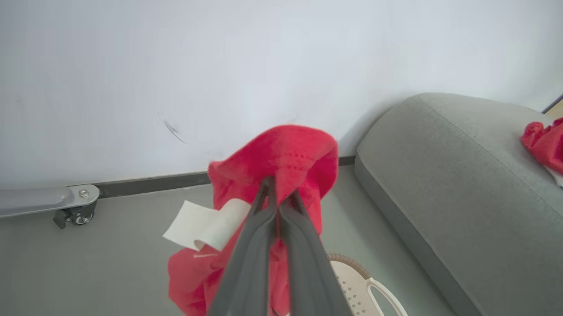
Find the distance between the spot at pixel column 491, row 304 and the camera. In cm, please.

Relative to the camera, the spot at pixel column 491, row 304 sits at a depth of 38.1cm.

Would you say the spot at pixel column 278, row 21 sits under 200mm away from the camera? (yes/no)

no

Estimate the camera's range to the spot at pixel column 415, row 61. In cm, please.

The range from the camera to the spot at pixel column 415, row 61 is 51.7cm.

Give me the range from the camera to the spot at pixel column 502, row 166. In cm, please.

The z-distance from the camera to the spot at pixel column 502, row 166 is 37.9cm.

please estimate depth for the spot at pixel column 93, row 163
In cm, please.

The spot at pixel column 93, row 163 appears at a camera distance of 39.7cm.

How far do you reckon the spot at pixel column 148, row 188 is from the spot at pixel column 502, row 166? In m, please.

Between the spot at pixel column 148, row 188 and the spot at pixel column 502, row 166, the distance is 0.718m.

